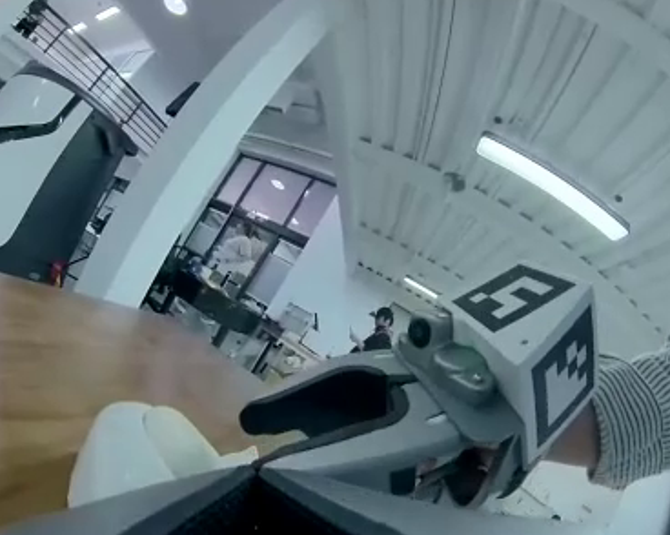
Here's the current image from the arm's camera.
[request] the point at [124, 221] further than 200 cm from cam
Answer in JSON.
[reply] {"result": false}
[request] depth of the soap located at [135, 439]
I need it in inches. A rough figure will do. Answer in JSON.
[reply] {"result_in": 4}
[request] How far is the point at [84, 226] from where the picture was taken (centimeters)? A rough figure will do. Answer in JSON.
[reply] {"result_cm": 99}
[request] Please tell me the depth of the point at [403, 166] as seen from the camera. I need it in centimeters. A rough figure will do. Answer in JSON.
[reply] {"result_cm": 281}
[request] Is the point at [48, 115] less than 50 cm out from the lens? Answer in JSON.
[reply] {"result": false}
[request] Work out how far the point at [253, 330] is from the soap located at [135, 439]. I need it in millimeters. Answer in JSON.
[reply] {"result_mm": 1679}
